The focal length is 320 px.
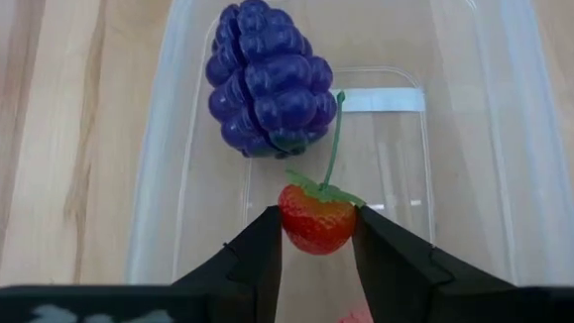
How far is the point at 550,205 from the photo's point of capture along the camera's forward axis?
0.414 ft

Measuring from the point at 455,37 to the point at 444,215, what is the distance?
0.086 m

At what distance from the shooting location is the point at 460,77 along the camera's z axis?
5.77 inches

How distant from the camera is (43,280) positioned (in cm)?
15.6

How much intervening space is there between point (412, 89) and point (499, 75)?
3.8 centimetres

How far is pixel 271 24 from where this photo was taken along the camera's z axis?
114 millimetres

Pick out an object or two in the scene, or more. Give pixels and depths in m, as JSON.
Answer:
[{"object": "small red strawberry", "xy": [316, 220], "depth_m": 0.095}]

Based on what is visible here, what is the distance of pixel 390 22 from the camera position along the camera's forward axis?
16.1 cm

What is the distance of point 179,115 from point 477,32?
0.498ft

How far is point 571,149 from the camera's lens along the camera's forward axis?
0.130 m

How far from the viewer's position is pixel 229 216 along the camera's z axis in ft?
0.486

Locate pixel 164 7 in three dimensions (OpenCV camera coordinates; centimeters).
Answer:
(-7.4, -9.2, 19.2)

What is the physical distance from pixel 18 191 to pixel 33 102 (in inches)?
2.13

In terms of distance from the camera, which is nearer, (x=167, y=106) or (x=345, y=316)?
(x=345, y=316)

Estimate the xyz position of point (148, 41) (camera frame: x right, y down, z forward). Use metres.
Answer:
(-0.081, -0.070, 0.187)

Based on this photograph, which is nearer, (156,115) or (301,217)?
(301,217)

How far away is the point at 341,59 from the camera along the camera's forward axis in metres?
0.159

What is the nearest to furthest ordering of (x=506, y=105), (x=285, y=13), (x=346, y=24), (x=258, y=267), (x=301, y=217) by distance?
(x=258, y=267)
(x=301, y=217)
(x=285, y=13)
(x=506, y=105)
(x=346, y=24)
